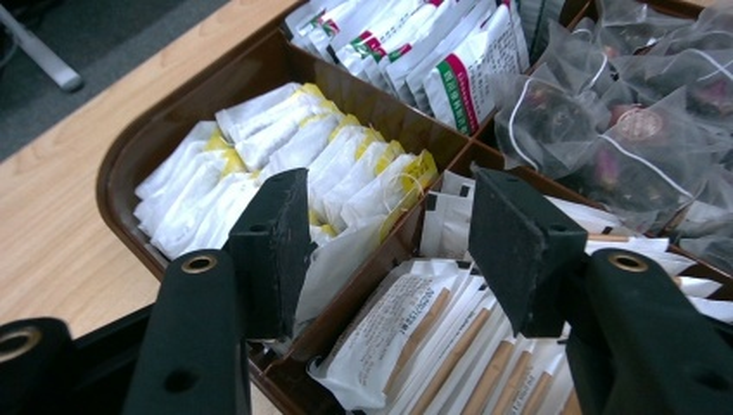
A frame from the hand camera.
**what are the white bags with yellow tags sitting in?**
a compartment of the brown tray

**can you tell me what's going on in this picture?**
a black two-fingered gripper is held over a divided brown tray filled with tea bags, white packets and wrapped sticks on a wooden table.

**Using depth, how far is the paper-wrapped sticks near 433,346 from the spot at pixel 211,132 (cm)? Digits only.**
15.6

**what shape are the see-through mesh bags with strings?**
pyramid-like, with pointed corners

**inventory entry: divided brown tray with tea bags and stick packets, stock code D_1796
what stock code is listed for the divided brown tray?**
the stock code listed is D_1796.

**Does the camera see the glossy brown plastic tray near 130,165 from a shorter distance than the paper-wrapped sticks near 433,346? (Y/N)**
N

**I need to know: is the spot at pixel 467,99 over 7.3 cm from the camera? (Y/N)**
Y

